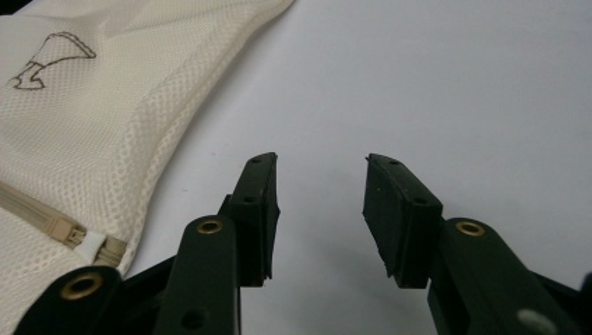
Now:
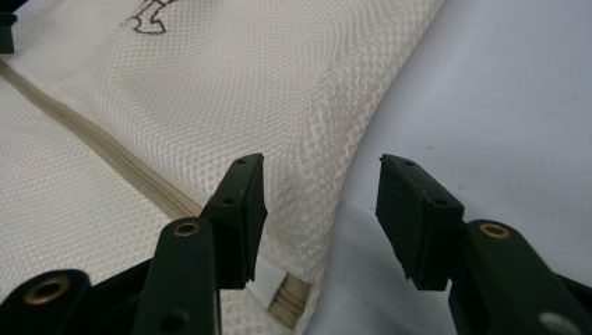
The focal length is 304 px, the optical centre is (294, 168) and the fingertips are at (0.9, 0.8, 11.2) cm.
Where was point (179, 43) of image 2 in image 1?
[57, 95]
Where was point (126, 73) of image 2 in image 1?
[3, 121]
